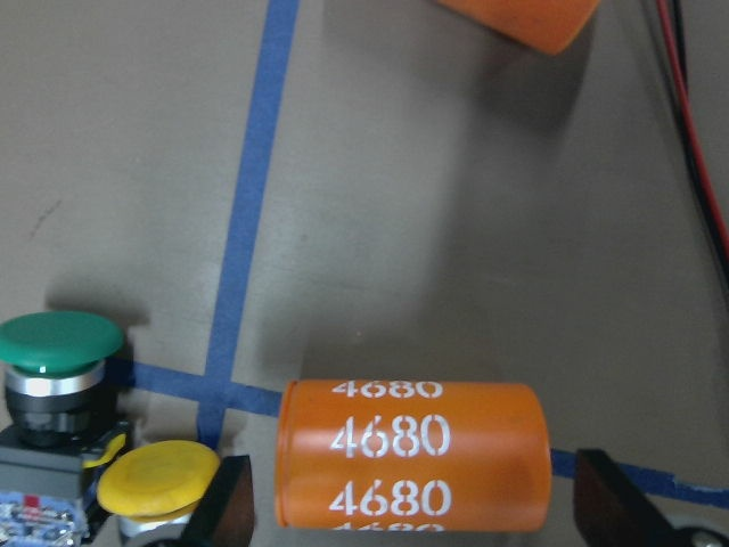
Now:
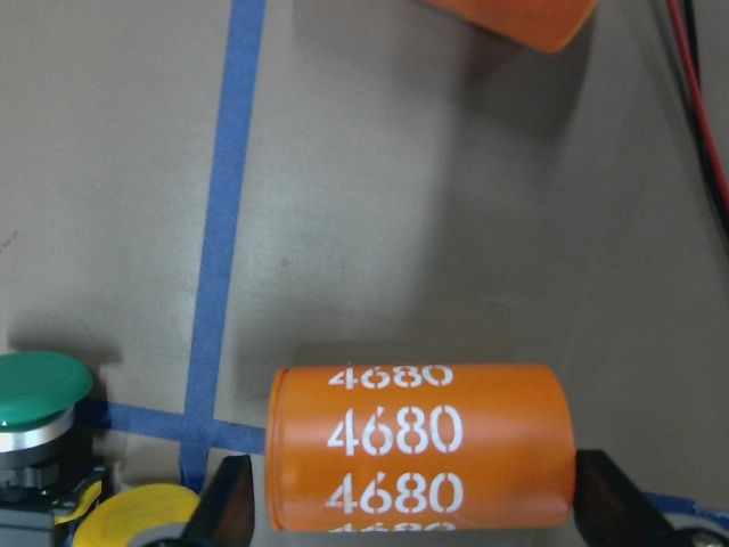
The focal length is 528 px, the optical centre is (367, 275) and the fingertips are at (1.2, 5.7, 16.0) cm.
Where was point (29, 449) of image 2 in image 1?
[64, 396]
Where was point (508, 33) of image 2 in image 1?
[515, 34]
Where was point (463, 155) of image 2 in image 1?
[472, 146]
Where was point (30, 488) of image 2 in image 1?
[63, 432]
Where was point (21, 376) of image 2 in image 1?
[57, 330]
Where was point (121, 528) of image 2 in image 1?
[143, 474]
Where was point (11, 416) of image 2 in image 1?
[50, 362]
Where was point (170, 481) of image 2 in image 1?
[187, 438]
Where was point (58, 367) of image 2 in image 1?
[91, 325]
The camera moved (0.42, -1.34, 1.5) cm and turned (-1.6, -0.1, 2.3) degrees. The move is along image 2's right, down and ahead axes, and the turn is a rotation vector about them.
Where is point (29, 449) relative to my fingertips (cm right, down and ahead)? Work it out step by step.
Same point in image 1: (64, 396)
Lens distortion: small
With the camera's turn undone = (64, 396) rotated by (1.6, 0.1, -2.3) degrees = (72, 392)
Parallax in y = 392 - 449 = -57 px
Pixels from centre = 392 - 275 = 117 px
Depth = (focal length × move down - pixels from centre × move ahead) / parallax = (528 × (-1.34) - 117 × 1.5) / (-57) = (-707.52 - 175.5) / (-57) = -883.02 / (-57) = 15.5 cm
Right of the camera = (x - centre x) × depth / focal length = (29 - 367) × 15.5 / 528 = -9.9 cm
Down from the camera = (y - centre y) × depth / focal length = (449 - 275) × 15.5 / 528 = 5.1 cm
From the fingertips = (right, down, depth) - fingertips = (-9.9, 5.1, 15.5) - (1.2, 5.7, 16.0) = (-11.1, -0.6, -0.5) cm
If I closed now, would that point be between the fingertips? no
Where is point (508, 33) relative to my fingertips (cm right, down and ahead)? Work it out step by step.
Same point in image 1: (515, 34)
Lens distortion: small
With the camera's turn undone = (515, 34) rotated by (1.6, 0.1, -2.3) degrees = (508, 10)
Parallax in y = 10 - 33 = -23 px
Pixels from centre = 10 - 275 = -265 px
Depth = (focal length × move down - pixels from centre × move ahead) / parallax = (528 × (-1.34) - (-265) × 1.5) / (-23) = (-707.52 - (-397.5)) / (-23) = -310.02 / (-23) = 13.5 cm
Right of the camera = (x - centre x) × depth / focal length = (508 - 367) × 13.5 / 528 = 3.6 cm
Down from the camera = (y - centre y) × depth / focal length = (33 - 275) × 13.5 / 528 = -6.2 cm
From the fingertips = (right, down, depth) - fingertips = (3.6, -6.2, 13.5) - (1.2, 5.7, 16.0) = (2.4, -11.9, -2.5) cm
If I closed now, would that point be between the fingertips? no
